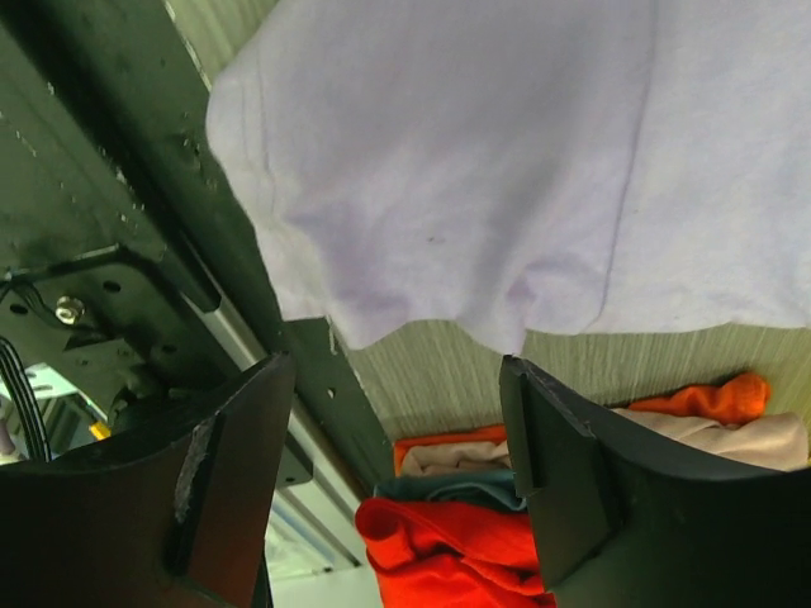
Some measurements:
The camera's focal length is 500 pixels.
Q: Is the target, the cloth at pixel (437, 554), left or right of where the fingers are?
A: Right, judging by the image.
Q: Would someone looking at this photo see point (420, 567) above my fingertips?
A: No.
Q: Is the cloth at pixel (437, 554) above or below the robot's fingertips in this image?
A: In the image, the cloth at pixel (437, 554) is below the robot's fingertips.
